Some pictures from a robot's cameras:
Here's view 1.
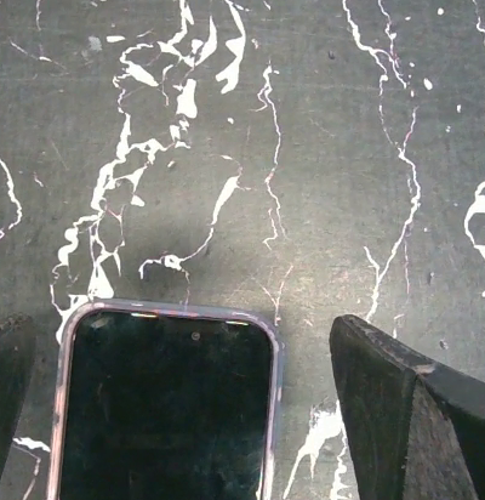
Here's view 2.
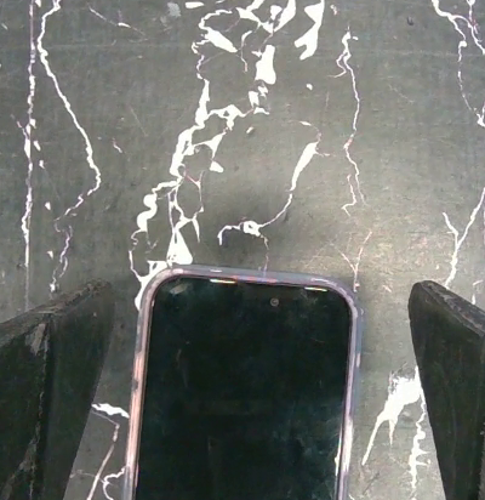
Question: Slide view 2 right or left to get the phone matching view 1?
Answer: left

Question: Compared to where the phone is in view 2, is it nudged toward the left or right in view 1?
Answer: left

